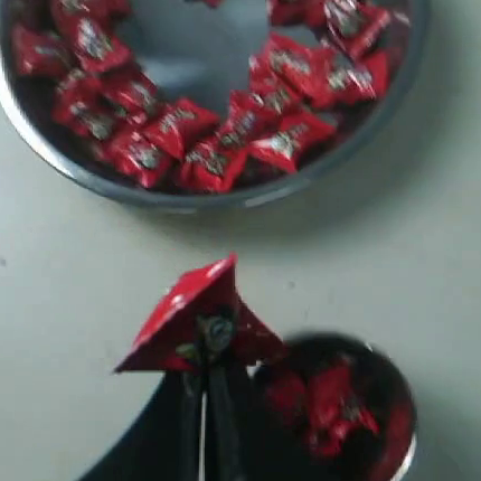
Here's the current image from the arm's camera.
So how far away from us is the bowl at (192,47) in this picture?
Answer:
331 mm
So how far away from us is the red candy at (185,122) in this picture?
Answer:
302 mm
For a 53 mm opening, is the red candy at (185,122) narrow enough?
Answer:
yes
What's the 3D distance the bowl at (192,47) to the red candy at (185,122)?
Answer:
59 mm
